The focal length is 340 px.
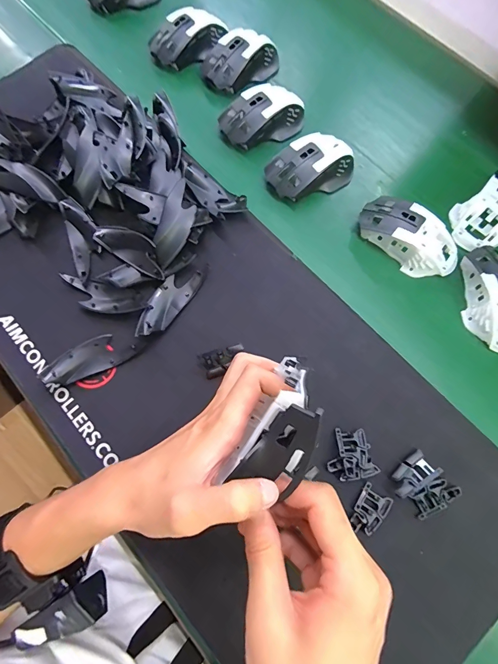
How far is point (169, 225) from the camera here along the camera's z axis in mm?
362

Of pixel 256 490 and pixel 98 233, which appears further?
pixel 98 233

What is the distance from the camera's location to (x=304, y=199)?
0.418 meters

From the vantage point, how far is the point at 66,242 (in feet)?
1.247

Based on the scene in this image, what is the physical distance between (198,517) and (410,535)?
0.218m

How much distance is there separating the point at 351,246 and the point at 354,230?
0.020m

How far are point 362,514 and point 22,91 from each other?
0.679 metres

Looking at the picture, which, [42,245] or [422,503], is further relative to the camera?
[42,245]

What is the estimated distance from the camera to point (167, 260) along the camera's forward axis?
0.370 metres

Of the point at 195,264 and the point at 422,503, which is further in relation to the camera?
the point at 195,264

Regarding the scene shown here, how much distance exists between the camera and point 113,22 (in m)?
0.518

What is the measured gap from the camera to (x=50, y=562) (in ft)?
0.817

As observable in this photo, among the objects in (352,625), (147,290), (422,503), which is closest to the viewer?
(352,625)

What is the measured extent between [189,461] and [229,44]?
1.668 ft

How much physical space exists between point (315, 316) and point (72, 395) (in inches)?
10.13

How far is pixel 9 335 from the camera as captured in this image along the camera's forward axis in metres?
0.364

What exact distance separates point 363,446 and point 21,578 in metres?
0.283

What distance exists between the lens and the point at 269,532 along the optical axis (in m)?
0.206

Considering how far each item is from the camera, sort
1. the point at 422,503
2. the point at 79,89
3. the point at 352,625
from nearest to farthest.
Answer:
the point at 352,625
the point at 422,503
the point at 79,89

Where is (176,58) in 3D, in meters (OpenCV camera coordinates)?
(-0.097, -0.370, 0.466)

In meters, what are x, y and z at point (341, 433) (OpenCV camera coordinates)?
(0.086, 0.094, 0.320)

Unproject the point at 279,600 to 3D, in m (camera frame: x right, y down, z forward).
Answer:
(0.016, 0.142, 0.182)

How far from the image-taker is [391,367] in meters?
0.335
